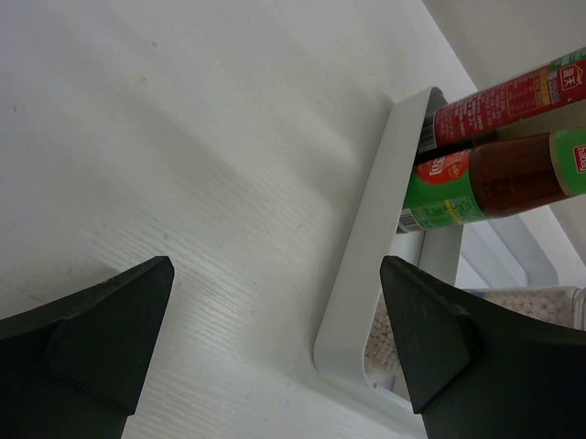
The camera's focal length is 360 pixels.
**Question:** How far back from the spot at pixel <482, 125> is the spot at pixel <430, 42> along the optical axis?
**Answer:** I'd say 171 millimetres.

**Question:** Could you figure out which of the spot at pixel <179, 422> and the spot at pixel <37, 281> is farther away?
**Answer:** The spot at pixel <179, 422>.

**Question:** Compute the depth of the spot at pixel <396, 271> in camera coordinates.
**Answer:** Somewhere near 131 millimetres.

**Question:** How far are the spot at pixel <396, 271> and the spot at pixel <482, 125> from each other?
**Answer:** Looks like 196 millimetres.

